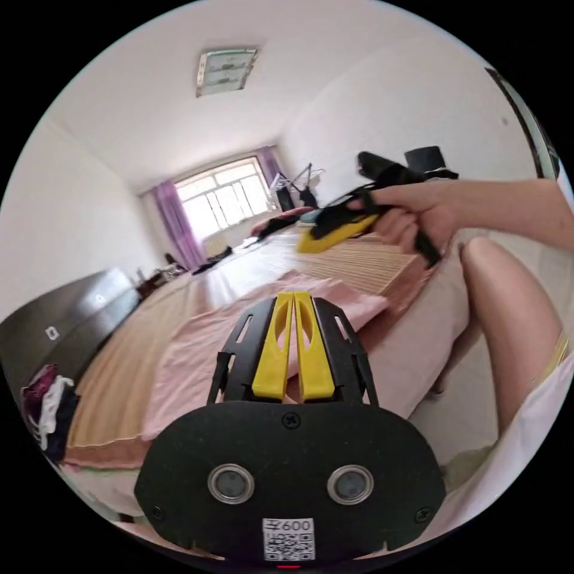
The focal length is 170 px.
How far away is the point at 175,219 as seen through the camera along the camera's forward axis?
371.9 centimetres

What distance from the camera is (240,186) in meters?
4.441

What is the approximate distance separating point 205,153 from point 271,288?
195.28 inches

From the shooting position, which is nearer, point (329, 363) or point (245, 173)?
point (329, 363)

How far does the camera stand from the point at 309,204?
3.184 meters

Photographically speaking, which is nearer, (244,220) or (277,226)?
(277,226)

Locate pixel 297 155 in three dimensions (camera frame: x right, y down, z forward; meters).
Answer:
(0.170, -3.826, 3.836)

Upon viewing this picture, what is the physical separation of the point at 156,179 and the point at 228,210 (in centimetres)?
233.1

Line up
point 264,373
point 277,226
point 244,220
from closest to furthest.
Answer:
point 264,373
point 277,226
point 244,220

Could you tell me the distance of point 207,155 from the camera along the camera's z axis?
330.1 centimetres

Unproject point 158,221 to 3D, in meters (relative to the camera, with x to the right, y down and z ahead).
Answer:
(-3.655, -1.937, 3.538)

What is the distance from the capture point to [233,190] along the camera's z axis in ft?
14.444

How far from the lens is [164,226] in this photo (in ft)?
11.993

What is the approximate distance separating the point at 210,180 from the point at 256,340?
18.662 ft

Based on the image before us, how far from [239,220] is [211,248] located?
1180 mm

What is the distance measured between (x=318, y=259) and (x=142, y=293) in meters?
2.852

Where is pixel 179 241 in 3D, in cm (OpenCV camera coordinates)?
(-306.0, -139.5, 391.8)

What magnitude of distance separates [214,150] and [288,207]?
2698 mm

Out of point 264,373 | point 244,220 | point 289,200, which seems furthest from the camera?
point 244,220

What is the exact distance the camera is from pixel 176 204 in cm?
362.5

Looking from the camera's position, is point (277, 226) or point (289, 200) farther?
point (289, 200)

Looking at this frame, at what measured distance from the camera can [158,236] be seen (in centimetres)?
365.0

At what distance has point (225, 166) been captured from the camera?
13.108 feet
